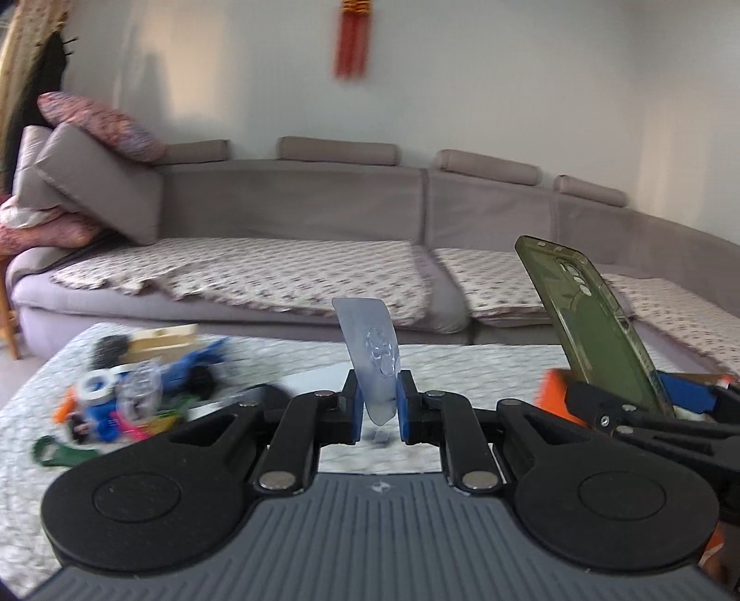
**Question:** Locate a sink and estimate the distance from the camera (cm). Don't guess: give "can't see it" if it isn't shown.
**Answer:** can't see it

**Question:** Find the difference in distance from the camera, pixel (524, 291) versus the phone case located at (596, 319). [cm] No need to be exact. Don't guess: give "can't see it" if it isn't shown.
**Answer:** 65 centimetres

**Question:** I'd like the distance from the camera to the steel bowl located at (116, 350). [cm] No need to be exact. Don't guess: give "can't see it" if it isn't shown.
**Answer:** can't see it

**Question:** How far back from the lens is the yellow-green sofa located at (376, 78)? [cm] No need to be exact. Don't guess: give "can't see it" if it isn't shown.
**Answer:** can't see it

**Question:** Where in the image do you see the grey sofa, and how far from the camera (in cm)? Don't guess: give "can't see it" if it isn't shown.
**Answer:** (296, 208), 119 centimetres

